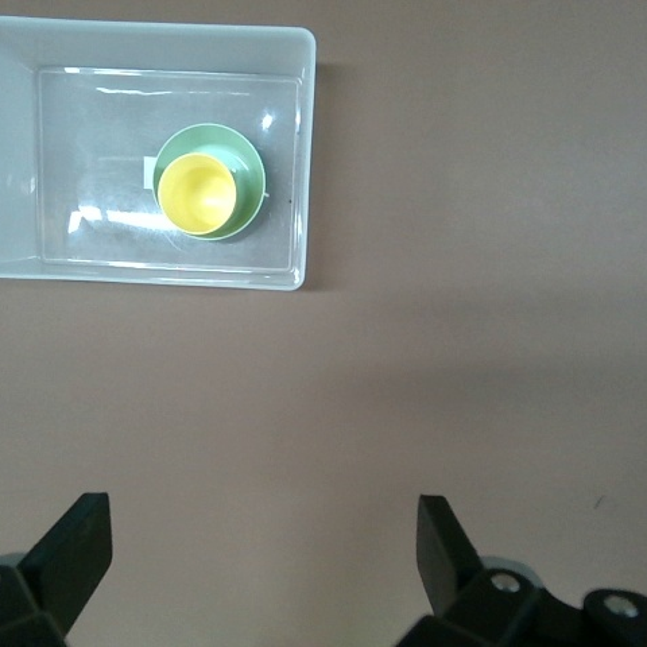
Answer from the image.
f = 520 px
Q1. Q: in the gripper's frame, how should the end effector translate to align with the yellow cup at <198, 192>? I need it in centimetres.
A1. The sideways and vertical offset from the gripper's axis to the yellow cup at <198, 192> is 9.0 centimetres left and 16.9 centimetres up.

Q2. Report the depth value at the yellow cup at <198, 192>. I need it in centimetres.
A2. The photo places the yellow cup at <198, 192> at a depth of 53.3 centimetres.

